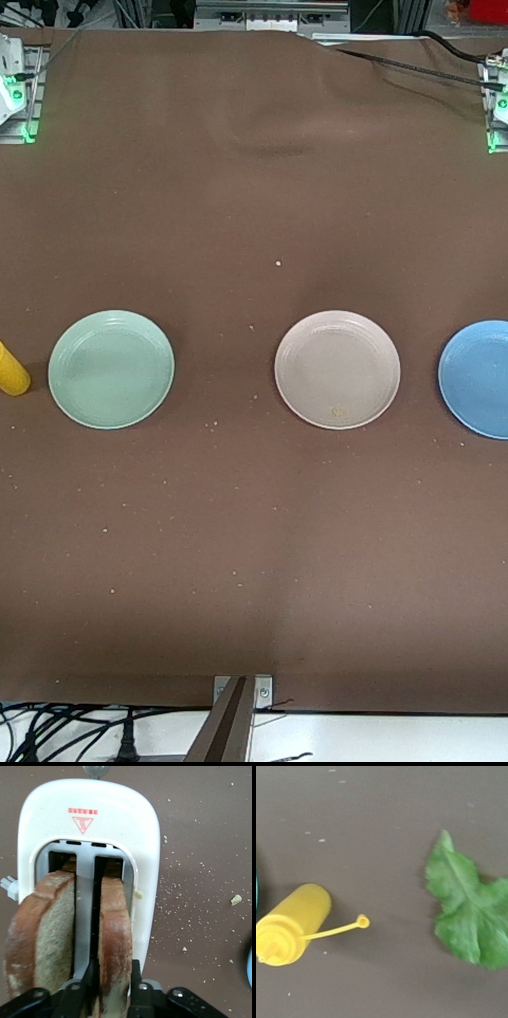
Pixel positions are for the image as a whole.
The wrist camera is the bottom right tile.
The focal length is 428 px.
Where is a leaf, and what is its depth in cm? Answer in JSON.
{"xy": [487, 915], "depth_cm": 48.2}
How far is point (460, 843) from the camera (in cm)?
47.3
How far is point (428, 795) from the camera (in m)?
0.462
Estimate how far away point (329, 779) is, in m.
0.468
